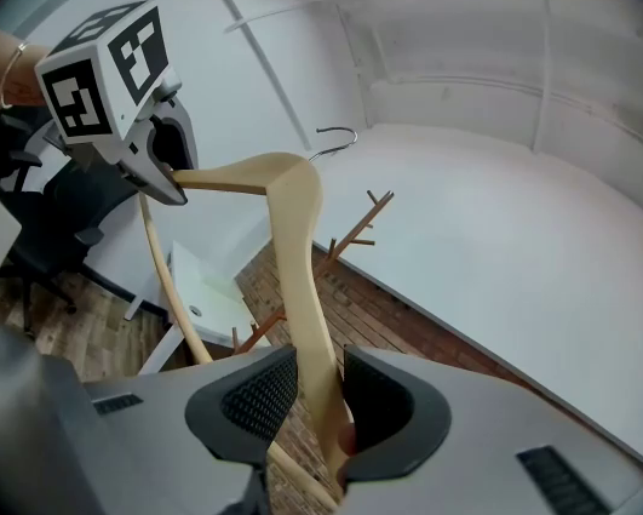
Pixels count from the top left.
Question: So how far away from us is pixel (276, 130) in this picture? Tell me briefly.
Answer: Somewhere near 125.0 cm.

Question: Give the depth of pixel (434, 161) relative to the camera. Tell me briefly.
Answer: Approximately 111.6 cm.

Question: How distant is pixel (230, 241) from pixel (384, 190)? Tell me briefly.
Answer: Somewhere around 122.7 cm.

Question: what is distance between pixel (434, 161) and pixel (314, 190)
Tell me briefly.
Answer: approx 144.4 cm

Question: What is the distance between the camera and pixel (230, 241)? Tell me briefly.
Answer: 139.8 cm from the camera.

